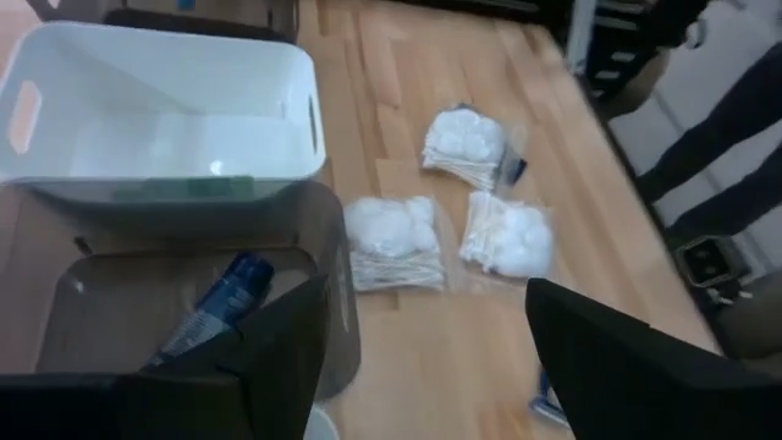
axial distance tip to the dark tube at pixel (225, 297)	13 centimeters.
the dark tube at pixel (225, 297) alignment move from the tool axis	Left 12 centimeters; down 8 centimeters.
